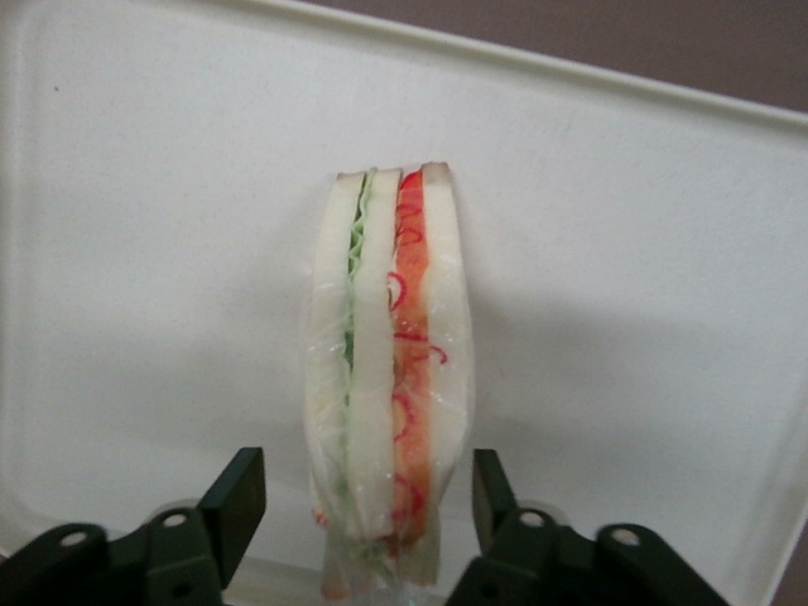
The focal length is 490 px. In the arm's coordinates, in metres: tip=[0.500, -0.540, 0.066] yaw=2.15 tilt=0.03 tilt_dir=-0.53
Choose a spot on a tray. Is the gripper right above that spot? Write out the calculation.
Tray: pixel (178, 135)
Going straight down, the gripper lands at: (371, 466)
Offset right in the image ~ -0.083 m
Offset up in the image ~ 0.116 m
Image right, in the arm's axes = (cos(yaw), sin(yaw)) = (cos(2.15), sin(2.15)) = (-0.547, 0.837)
Image up, in the arm's axes = (-sin(yaw), cos(yaw)) = (-0.837, -0.547)
Move = offset right * image right + offset up * image up = -0.083 * (-0.547, 0.837) + 0.116 * (-0.837, -0.547) = (-0.052, -0.133) m
New position = tip + move = (0.500, -0.540) + (-0.052, -0.133) = (0.448, -0.673) m
Length of the move = sqrt((-0.052)**2 + (-0.133)**2) = 0.143 m
Lined up (within 0.02 m)? 0.143 >= 0.02, so no
